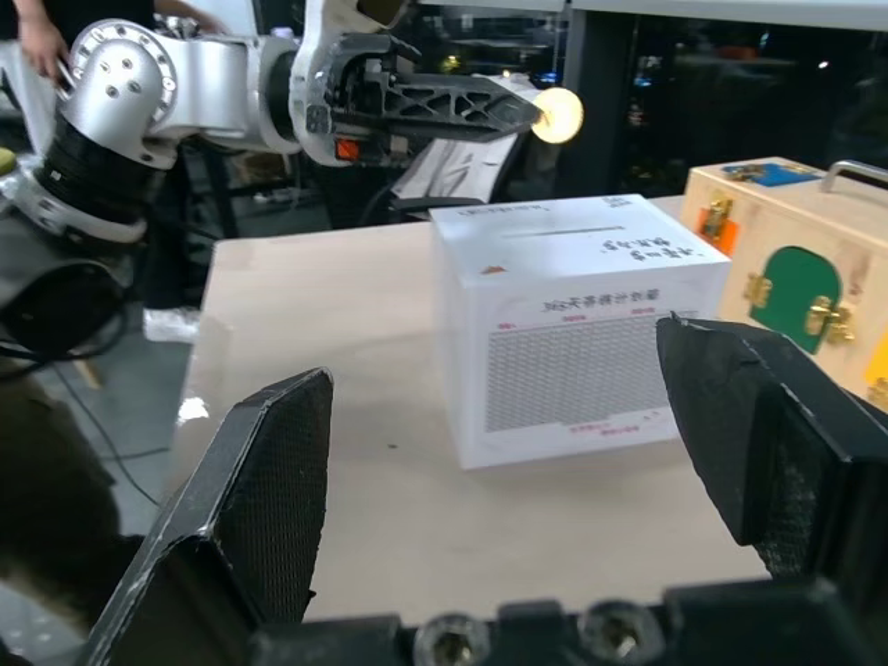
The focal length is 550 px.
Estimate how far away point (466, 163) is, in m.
1.37
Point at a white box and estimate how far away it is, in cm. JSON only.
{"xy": [582, 326], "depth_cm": 32.1}
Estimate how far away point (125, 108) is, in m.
0.29
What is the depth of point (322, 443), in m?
0.10
